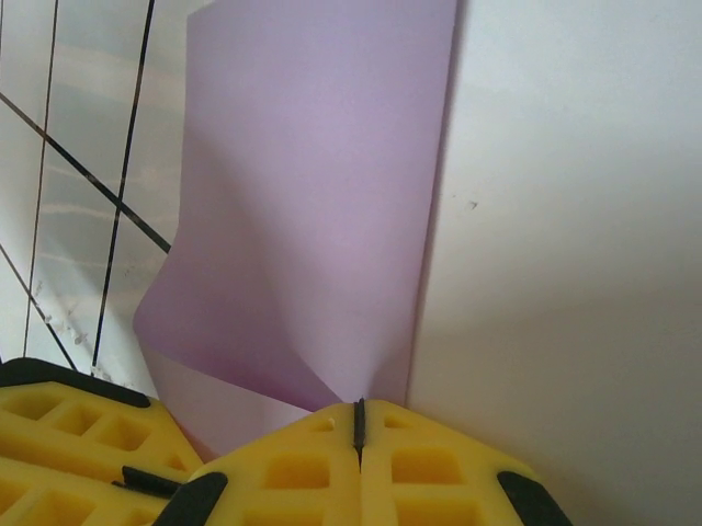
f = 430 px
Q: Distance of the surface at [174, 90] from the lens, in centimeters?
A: 15 cm
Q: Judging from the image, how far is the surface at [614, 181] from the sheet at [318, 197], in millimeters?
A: 64 mm
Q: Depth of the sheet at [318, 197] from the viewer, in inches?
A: 4 in
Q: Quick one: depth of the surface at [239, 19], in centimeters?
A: 12 cm
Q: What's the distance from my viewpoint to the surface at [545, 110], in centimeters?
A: 7 cm
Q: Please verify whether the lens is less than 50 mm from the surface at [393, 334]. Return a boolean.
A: false
